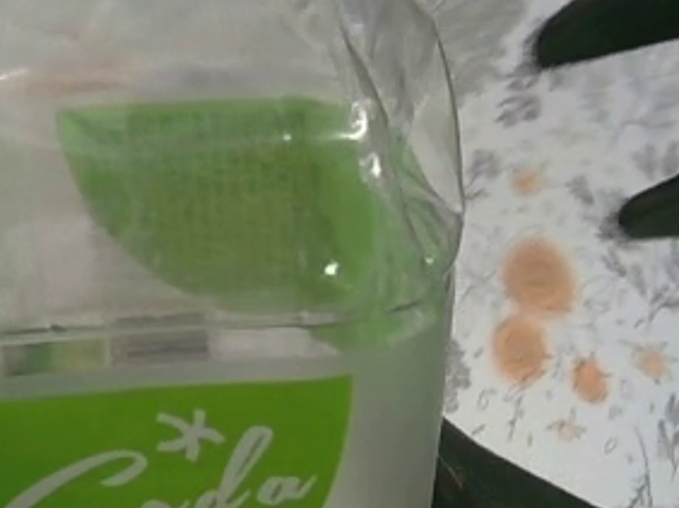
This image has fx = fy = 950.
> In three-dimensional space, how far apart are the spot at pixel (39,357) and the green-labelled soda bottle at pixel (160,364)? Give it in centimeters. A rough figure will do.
They're about 1 centimeter apart.
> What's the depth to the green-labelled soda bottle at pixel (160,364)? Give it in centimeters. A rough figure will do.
Roughly 8 centimeters.
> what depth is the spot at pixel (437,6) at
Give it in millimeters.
The camera is 530 millimeters from the spot at pixel (437,6).
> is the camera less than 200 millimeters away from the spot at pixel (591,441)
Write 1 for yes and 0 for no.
0
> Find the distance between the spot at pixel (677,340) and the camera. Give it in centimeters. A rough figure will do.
About 51 centimeters.
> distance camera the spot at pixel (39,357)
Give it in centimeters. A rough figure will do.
The spot at pixel (39,357) sits about 8 centimeters away.
